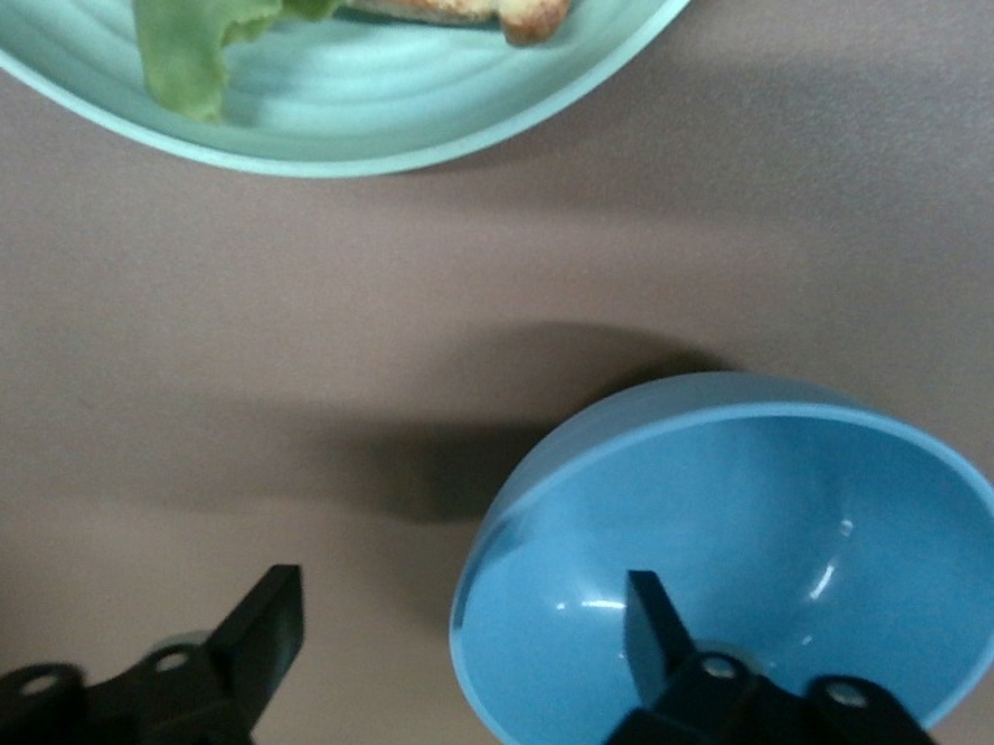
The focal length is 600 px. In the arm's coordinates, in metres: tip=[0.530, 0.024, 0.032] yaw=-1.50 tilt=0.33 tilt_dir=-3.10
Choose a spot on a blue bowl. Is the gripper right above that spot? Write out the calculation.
Blue bowl: at (816, 536)
Going straight down, the gripper lands at: (464, 606)
Gap right in the image ≈ 0.109 m
Gap up in the image ≈ -0.001 m
Image right, in the arm's axes = (cos(yaw), sin(yaw)) = (cos(-1.50), sin(-1.50)) = (0.071, -0.997)
Image up, in the arm's axes = (-sin(yaw), cos(yaw)) = (0.997, 0.071)
Move = gap right × image right + gap up × image up = 0.109 × (0.071, -0.997) + (-0.001) × (0.997, 0.071) = (0.007, -0.109) m
Target = tip + move = (0.530, 0.024) + (0.007, -0.109) = (0.537, -0.085) m
Distance to move = √(0.007² + (-0.109)²) = 0.109 m
Lined up (within 0.02 m)? 0.109 ≥ 0.02, so no
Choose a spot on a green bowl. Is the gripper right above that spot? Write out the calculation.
Green bowl: at (350, 93)
Going straight down, the gripper lands at: (464, 606)
Gap right in the image ≈ -0.023 m
Gap up in the image ≈ 0.128 m
Image right, in the arm's axes = (cos(yaw), sin(yaw)) = (cos(-1.50), sin(-1.50)) = (0.071, -0.997)
Image up, in the arm's axes = (-sin(yaw), cos(yaw)) = (0.997, 0.071)
Move = gap right × image right + gap up × image up = -0.023 × (0.071, -0.997) + 0.128 × (0.997, 0.071) = (0.126, 0.032) m
Target = tip + move = (0.530, 0.024) + (0.126, 0.032) = (0.656, 0.056) m
Distance to move = √(0.126² + 0.032²) = 0.130 m
Lined up (within 0.02 m)? 0.130 ≥ 0.02, so no
